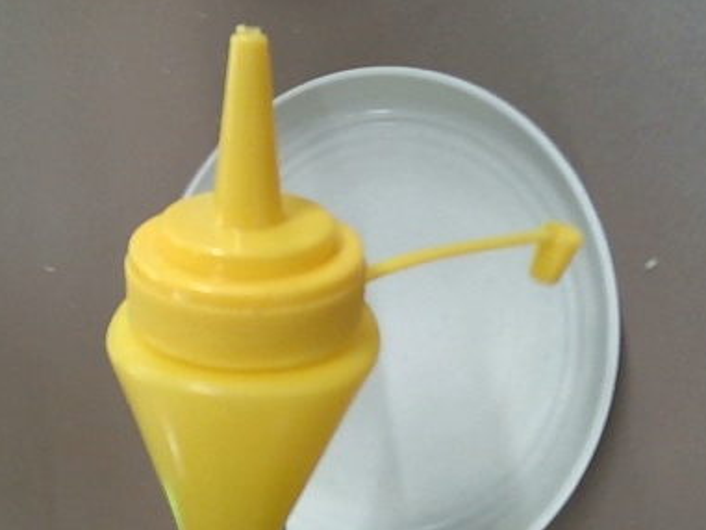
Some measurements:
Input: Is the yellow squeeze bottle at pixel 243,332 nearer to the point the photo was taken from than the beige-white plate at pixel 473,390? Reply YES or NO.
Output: YES
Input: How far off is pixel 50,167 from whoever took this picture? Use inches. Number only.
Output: 16.8
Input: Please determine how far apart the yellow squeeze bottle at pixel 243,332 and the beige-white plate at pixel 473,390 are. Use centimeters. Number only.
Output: 17.2
